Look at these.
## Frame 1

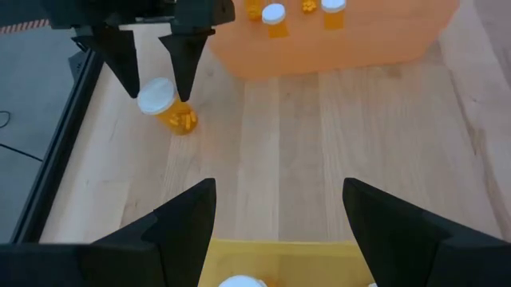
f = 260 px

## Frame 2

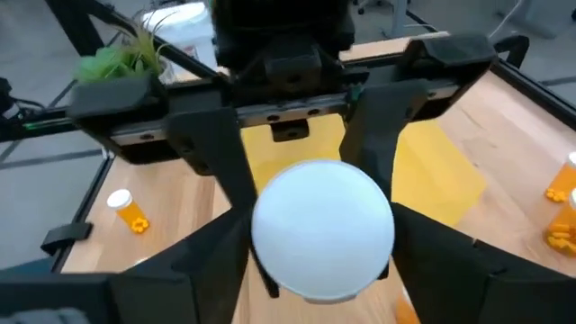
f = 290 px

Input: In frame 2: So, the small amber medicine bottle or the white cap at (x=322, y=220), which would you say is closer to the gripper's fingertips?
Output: white cap
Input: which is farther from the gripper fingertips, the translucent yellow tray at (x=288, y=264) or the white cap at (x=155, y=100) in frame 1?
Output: white cap
